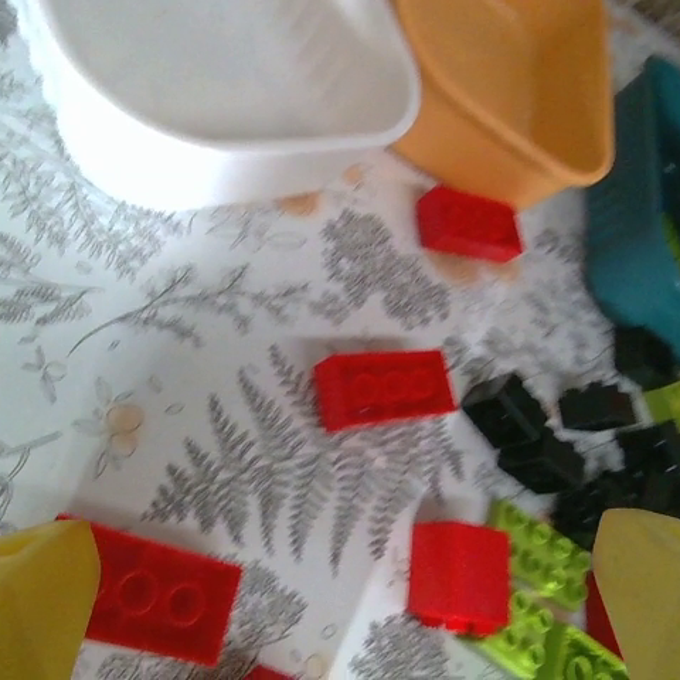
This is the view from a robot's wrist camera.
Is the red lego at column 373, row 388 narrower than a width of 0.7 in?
No.
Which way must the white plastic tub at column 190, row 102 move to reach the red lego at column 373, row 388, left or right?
Right.
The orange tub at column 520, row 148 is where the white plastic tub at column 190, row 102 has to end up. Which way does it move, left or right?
Right.
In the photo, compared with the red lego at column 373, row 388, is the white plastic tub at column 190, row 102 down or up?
Up.
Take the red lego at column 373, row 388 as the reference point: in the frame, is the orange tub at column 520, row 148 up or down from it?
Up.
